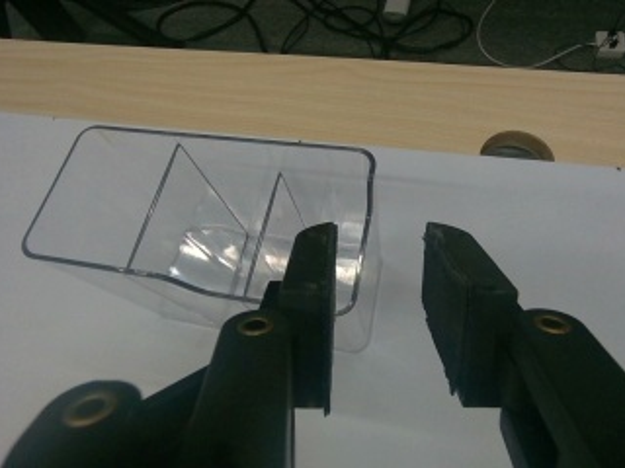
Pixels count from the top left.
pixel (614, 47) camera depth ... 98 cm
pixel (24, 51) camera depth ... 43 cm
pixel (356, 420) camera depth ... 21 cm
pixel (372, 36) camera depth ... 117 cm
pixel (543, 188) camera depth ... 24 cm
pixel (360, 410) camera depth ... 22 cm
